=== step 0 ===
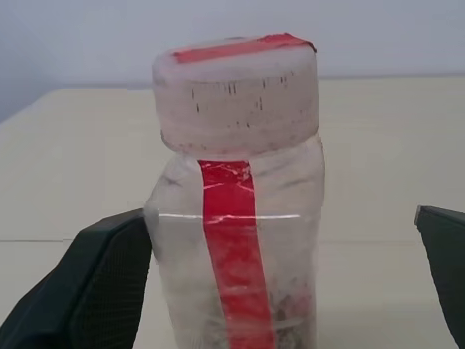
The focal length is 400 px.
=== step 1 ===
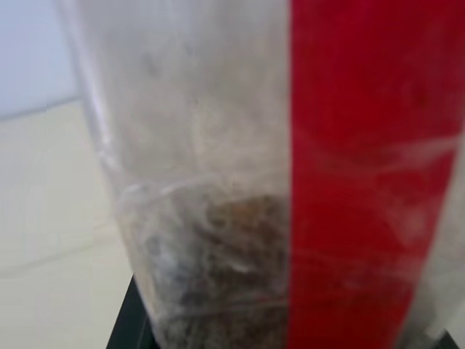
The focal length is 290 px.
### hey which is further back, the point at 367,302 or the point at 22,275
the point at 22,275

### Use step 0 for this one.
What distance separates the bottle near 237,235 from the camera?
8.0 centimetres

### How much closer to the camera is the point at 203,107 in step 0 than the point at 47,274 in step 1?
12.7 centimetres

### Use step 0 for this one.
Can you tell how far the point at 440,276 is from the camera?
8.7 centimetres

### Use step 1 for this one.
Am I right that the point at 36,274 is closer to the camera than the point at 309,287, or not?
no

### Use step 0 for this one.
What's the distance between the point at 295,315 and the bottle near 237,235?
3.0 centimetres

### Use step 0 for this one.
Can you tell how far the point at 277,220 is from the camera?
7.8 centimetres

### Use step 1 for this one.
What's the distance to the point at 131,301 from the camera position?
6.4 centimetres

